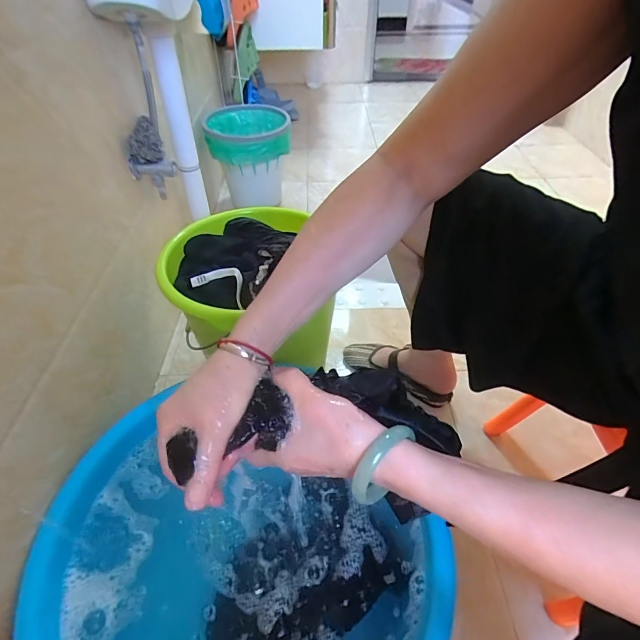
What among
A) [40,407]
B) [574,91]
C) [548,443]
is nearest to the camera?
[574,91]

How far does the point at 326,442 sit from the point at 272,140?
1056 mm

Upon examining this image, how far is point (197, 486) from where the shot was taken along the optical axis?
0.928 feet

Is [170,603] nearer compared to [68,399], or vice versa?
[170,603]

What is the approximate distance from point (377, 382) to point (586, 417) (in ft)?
1.127

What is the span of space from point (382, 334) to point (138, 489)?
1.989 ft

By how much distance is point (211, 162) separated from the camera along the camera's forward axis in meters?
1.256

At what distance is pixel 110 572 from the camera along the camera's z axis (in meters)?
0.479

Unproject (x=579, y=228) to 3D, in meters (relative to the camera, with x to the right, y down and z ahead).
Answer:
(0.294, -0.104, 0.444)

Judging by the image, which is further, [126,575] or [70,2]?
[70,2]

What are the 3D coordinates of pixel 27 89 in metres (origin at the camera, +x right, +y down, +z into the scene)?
(-0.364, -0.287, 0.486)

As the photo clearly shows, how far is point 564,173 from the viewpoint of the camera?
1.377m

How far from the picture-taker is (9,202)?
446mm

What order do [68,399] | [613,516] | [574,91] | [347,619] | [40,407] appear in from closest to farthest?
[613,516] → [574,91] → [347,619] → [40,407] → [68,399]

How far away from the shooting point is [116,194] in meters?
0.688

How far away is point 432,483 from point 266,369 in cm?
15.6

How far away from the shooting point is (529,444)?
76.3 cm

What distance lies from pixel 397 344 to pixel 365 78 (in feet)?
6.882

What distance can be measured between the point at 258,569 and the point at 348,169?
149.9 cm

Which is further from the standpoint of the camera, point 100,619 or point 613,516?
point 100,619

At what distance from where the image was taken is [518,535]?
0.243 metres

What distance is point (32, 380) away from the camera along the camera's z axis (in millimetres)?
484

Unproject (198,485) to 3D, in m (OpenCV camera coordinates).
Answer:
(-0.088, 0.120, 0.283)
